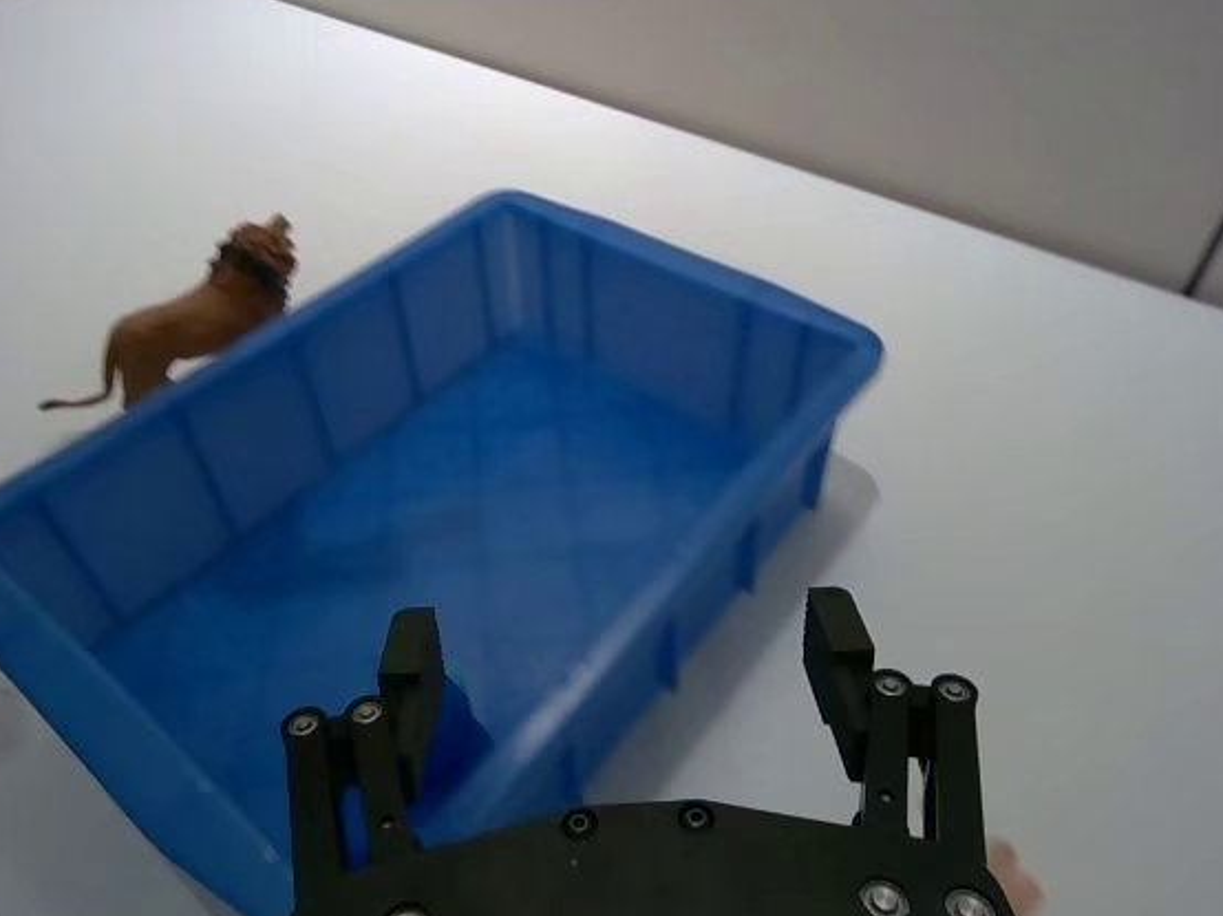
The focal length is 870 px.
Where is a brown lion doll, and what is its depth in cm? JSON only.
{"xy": [182, 332], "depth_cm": 35.2}
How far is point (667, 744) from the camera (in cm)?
26.5
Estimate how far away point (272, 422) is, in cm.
31.1
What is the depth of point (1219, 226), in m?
0.41
